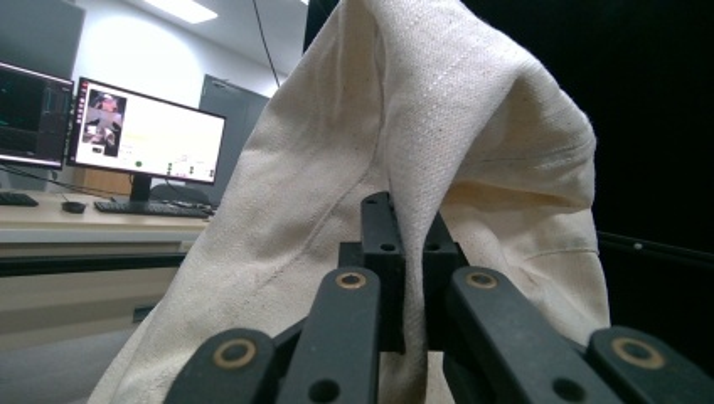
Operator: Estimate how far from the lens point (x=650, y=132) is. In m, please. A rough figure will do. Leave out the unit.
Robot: 0.9
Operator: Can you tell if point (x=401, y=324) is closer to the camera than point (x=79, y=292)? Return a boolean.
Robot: true
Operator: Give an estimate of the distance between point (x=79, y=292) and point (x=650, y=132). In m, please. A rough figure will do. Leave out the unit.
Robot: 1.8
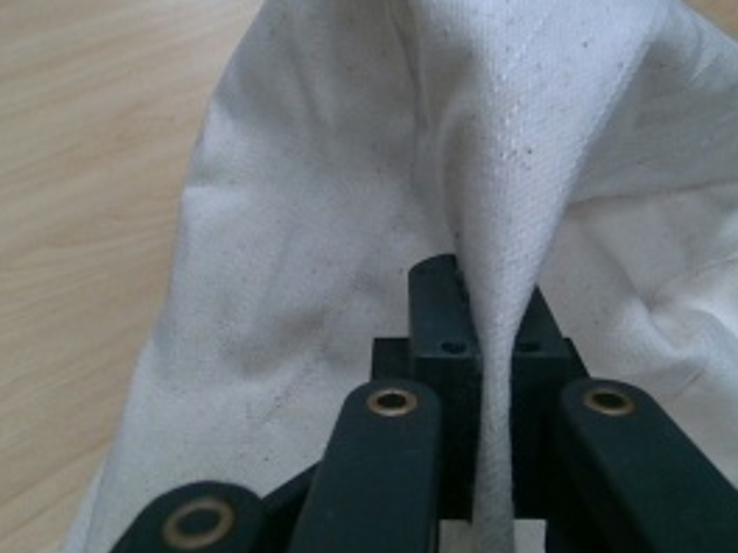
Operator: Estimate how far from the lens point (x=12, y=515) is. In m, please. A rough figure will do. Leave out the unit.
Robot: 0.2
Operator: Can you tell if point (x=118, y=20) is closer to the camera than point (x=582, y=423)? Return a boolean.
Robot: false
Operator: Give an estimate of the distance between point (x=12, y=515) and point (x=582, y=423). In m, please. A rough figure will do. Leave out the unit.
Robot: 0.2
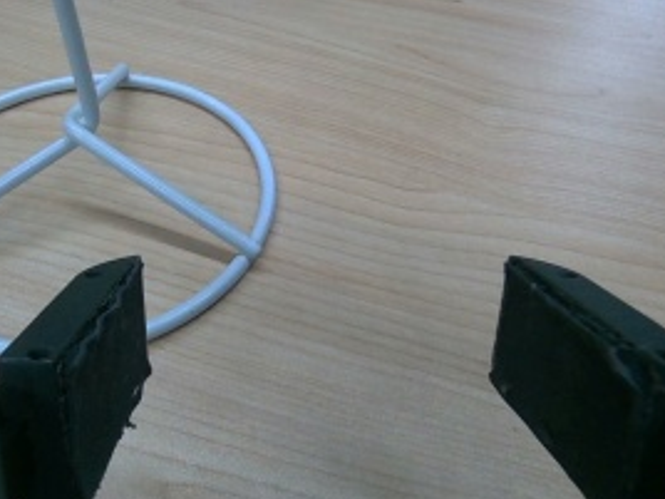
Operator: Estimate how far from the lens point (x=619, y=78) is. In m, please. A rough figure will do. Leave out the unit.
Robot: 0.3
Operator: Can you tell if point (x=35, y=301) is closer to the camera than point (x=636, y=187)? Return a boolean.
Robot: true
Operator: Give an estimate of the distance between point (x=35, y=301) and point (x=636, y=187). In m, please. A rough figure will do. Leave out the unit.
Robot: 0.2
